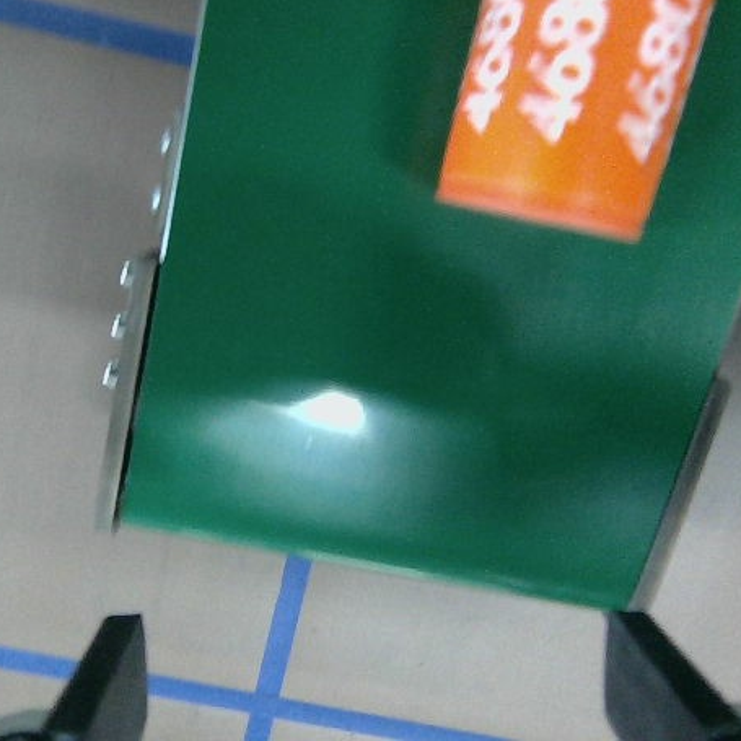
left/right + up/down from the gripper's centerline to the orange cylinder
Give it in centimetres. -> Roughly 4.5 cm to the right and 12.3 cm up.
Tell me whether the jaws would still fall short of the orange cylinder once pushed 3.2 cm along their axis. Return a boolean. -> False
